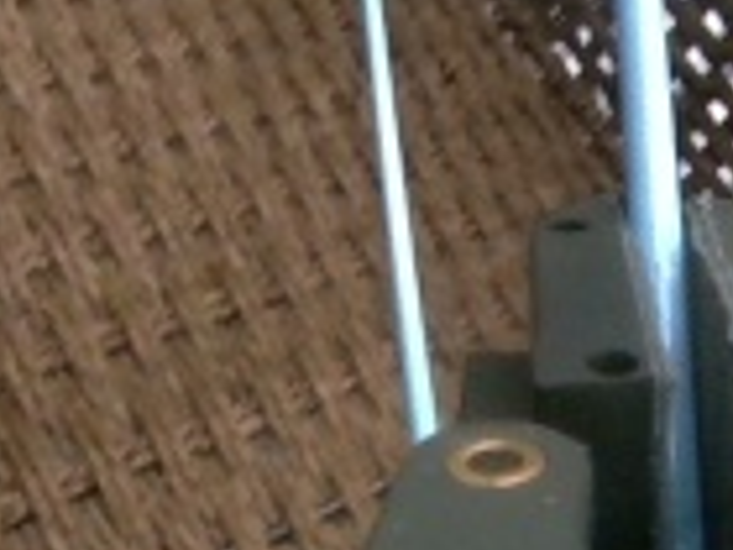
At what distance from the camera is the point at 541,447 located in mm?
80

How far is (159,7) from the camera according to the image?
1.016 ft

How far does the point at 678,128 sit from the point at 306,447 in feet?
0.419

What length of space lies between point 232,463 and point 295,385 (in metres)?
0.024

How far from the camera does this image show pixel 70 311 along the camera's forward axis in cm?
24.9

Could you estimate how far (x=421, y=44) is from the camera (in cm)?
32.7

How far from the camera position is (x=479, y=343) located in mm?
267

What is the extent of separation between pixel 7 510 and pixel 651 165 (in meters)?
0.152

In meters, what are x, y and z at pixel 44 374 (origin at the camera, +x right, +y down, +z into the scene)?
(-0.062, 0.020, 0.239)

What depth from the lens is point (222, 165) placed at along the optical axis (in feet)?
0.931

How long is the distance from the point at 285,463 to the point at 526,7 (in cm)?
16.3

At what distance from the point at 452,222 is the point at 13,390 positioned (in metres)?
0.110

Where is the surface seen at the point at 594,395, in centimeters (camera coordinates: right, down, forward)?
(1.8, 0.9, 8.7)

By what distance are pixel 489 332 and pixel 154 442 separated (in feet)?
0.266

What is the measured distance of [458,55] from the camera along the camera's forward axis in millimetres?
328

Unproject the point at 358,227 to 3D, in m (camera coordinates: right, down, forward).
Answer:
(-0.001, -0.011, 0.281)

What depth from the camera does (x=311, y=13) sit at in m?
0.323

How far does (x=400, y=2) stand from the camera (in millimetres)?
334
